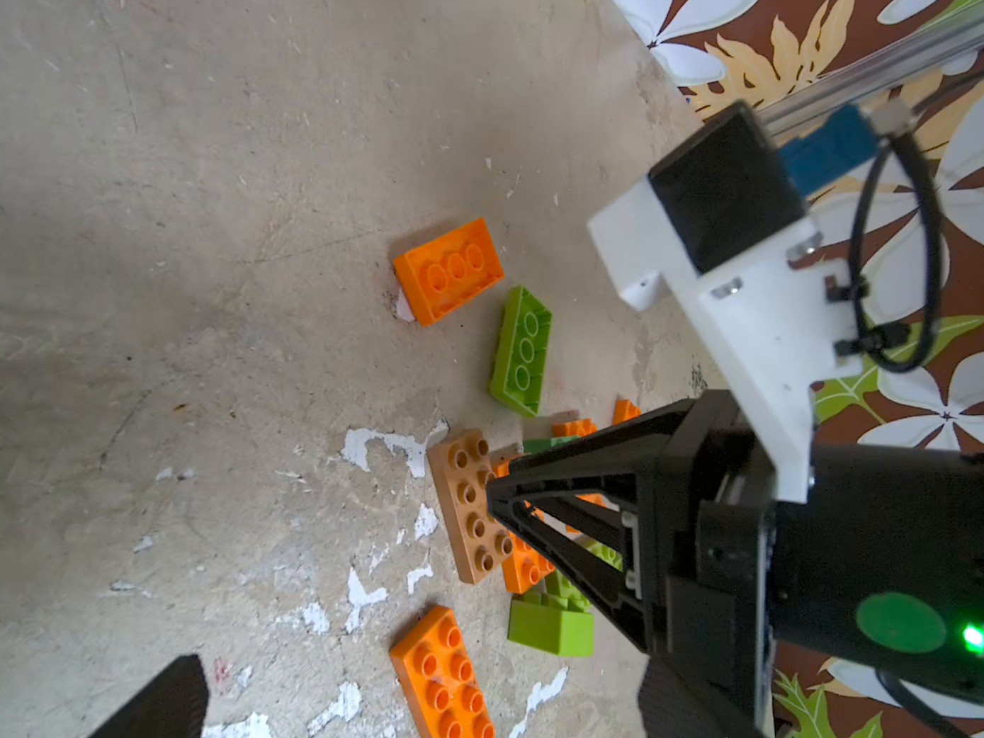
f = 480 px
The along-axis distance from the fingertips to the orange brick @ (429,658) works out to 7.4cm.
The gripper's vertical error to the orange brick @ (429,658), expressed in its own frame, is 9.0cm down.
